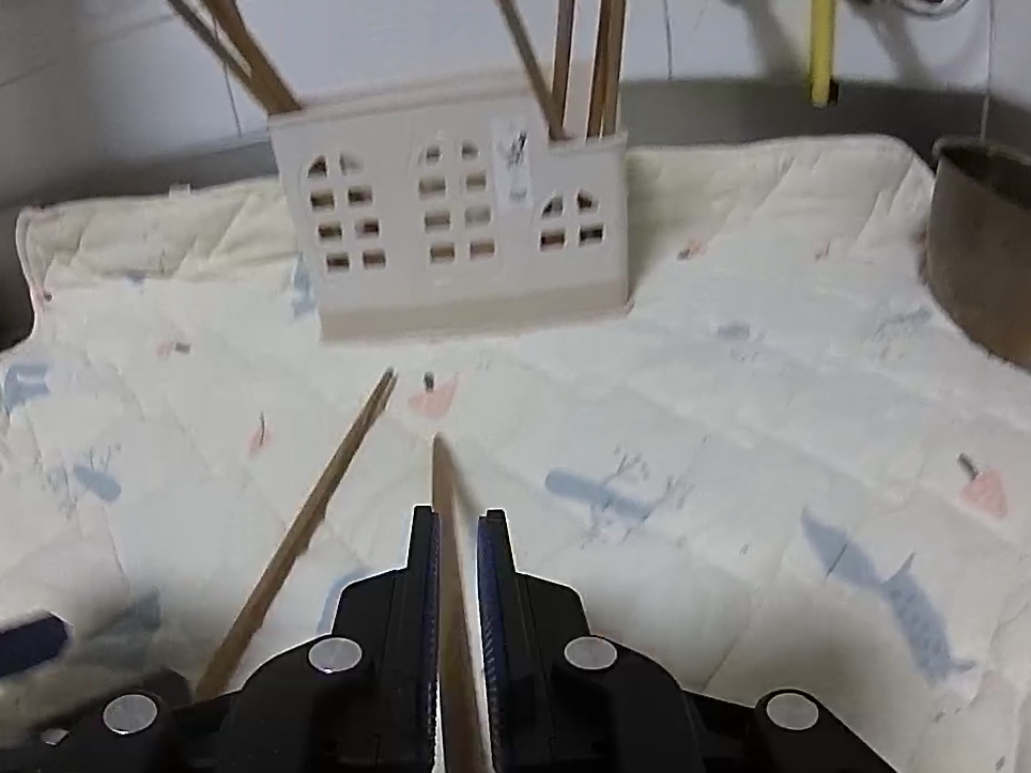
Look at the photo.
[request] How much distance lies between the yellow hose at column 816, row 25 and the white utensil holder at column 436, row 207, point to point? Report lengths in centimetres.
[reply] ~34.0 centimetres
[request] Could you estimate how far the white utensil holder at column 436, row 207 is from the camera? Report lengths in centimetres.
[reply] About 34.9 centimetres.
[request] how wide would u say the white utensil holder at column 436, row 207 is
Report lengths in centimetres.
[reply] 18.8 centimetres wide.
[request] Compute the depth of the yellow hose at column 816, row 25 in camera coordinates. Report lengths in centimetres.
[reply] The yellow hose at column 816, row 25 sits about 39.7 centimetres away.
